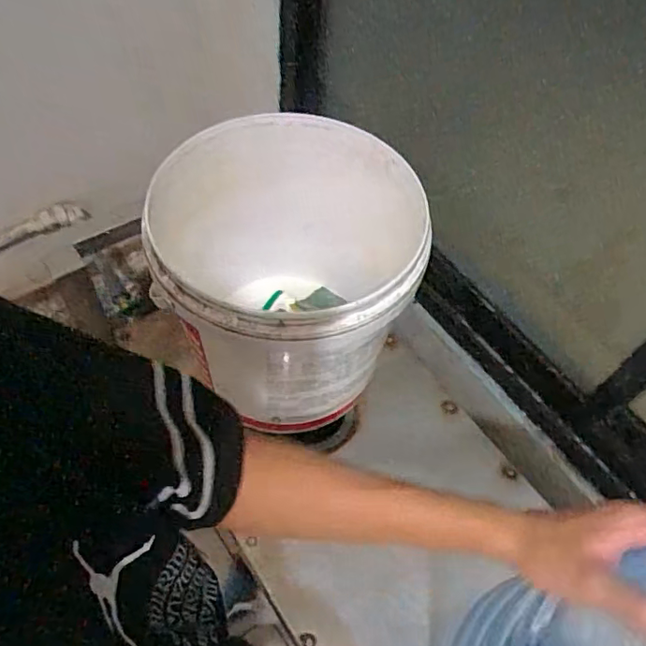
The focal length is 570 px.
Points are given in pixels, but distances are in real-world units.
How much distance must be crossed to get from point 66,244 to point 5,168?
556mm

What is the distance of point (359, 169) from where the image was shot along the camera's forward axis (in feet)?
2.345

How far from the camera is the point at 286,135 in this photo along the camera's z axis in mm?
706

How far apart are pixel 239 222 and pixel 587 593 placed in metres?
0.664

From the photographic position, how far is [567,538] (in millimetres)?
365

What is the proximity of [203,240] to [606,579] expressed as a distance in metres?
0.707

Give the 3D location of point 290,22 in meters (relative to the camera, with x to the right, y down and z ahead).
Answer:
(-0.046, -0.425, 0.797)

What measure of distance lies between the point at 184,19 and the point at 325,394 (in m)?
0.681

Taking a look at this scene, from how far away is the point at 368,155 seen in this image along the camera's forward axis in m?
0.690

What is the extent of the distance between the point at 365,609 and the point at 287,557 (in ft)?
0.364

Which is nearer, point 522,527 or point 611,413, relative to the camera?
point 522,527

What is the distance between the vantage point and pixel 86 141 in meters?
1.093

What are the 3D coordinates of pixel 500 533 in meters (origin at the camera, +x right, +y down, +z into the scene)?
(0.120, 0.142, 0.384)

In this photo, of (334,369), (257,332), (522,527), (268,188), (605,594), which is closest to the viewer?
(605,594)

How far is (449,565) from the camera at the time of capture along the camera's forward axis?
69.1 centimetres

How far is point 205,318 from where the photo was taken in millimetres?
547

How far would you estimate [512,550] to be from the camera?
379 millimetres

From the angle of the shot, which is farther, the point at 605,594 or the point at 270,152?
the point at 270,152

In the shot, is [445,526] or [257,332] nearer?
[445,526]

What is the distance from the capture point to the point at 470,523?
39.2 centimetres

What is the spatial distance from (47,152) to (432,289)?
798 mm

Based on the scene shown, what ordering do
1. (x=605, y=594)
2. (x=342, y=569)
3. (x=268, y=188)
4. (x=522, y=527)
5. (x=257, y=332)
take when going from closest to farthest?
(x=605, y=594) < (x=522, y=527) < (x=257, y=332) < (x=342, y=569) < (x=268, y=188)

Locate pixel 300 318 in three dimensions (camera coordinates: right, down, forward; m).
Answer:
(-0.022, -0.004, 0.532)
